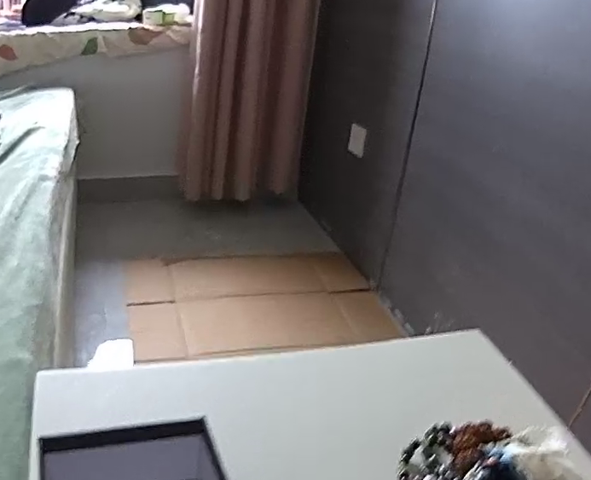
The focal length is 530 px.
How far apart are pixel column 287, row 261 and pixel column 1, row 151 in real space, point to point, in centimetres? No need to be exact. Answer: 93cm
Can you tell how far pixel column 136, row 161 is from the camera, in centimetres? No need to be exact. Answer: 186cm
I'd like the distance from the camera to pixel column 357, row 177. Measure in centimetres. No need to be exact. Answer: 160cm
